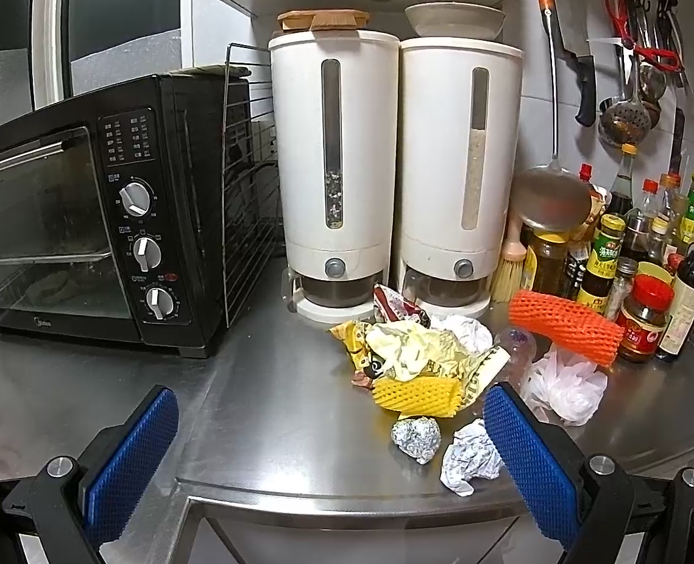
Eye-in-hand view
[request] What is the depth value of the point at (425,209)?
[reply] 48.4 centimetres
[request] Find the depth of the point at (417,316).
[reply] 44.7 centimetres
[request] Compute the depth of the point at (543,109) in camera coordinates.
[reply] 54.8 centimetres
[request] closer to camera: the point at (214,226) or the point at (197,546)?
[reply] The point at (197,546)
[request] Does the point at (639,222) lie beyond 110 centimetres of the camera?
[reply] No
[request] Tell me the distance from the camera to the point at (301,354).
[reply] 48.2 centimetres
